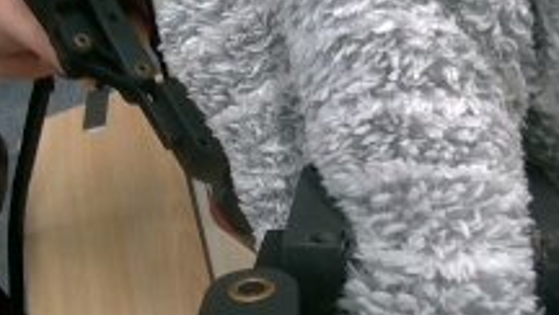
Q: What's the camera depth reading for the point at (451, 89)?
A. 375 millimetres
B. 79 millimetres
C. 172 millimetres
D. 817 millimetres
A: B
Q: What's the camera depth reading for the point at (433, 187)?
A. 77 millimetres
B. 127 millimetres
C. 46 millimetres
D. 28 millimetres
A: A
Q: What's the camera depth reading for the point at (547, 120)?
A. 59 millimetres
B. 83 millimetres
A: B
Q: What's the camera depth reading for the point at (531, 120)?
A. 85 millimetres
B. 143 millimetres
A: A
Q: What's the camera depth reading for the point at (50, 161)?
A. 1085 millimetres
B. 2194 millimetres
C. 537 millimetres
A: C
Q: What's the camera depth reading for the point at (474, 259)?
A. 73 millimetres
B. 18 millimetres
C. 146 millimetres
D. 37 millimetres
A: A
